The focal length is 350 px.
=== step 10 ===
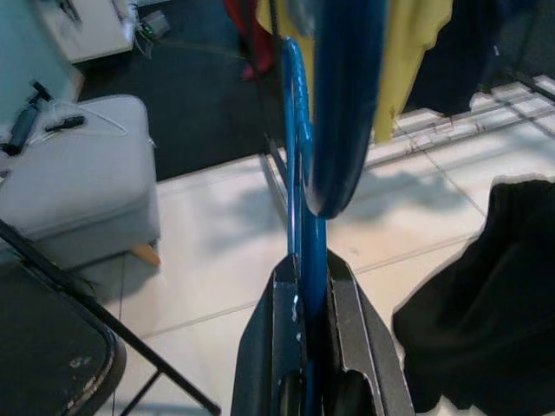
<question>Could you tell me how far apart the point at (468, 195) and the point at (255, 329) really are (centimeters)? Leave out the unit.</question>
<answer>108.8</answer>
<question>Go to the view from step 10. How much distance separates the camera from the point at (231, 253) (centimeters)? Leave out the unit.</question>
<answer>100.1</answer>
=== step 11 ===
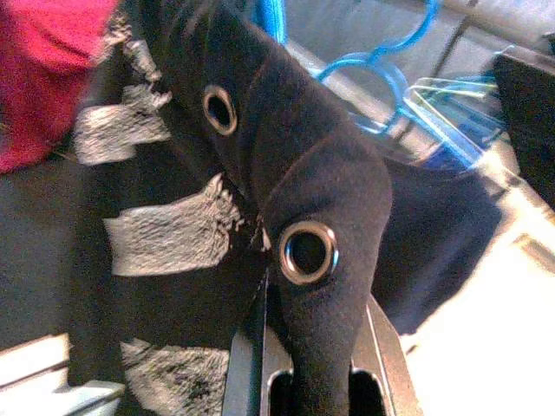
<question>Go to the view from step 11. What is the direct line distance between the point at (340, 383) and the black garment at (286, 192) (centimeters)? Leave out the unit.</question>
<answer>3.8</answer>
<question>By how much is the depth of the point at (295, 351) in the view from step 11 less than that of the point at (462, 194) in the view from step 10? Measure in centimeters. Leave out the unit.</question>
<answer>94.7</answer>
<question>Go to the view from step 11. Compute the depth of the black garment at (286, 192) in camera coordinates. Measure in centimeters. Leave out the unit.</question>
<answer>7.0</answer>
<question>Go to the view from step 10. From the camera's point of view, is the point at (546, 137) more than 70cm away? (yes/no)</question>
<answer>Yes</answer>
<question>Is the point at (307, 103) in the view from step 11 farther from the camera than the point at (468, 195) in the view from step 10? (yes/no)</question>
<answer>No</answer>
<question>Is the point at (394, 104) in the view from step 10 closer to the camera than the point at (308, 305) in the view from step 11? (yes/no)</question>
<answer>No</answer>
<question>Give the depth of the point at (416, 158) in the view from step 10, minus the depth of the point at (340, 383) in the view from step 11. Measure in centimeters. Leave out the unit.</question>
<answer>107.8</answer>
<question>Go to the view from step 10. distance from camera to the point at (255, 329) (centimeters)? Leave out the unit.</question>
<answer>7.3</answer>
